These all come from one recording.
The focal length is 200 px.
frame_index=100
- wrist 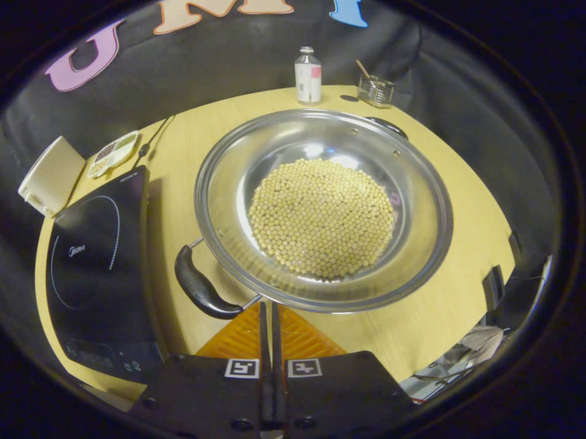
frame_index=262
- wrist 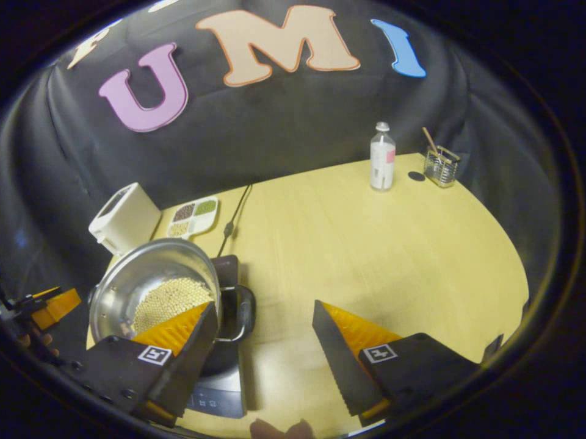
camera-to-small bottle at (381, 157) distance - 16.0 inches
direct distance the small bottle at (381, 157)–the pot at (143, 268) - 22.3 inches
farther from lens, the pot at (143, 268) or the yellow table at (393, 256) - the yellow table
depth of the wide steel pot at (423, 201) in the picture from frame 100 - 8.2 inches
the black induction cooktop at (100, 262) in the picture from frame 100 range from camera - 5.6 inches
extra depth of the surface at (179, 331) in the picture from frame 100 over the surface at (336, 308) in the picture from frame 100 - 1.2 inches
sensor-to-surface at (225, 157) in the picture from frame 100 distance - 8.5 inches
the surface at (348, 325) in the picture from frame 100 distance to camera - 7.1 inches
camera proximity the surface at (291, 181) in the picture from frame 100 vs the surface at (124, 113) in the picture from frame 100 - the surface at (291, 181) in the picture from frame 100
